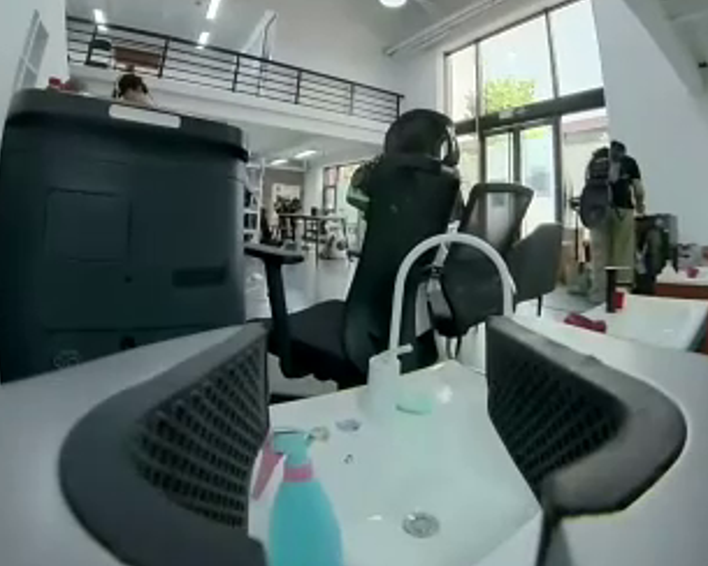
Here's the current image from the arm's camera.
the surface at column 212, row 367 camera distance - 2.9 in.
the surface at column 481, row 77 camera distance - 204.6 in.
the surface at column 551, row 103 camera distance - 168.8 in.
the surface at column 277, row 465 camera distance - 14.7 in.
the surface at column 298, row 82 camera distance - 205.1 in.
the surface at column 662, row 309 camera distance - 44.9 in.
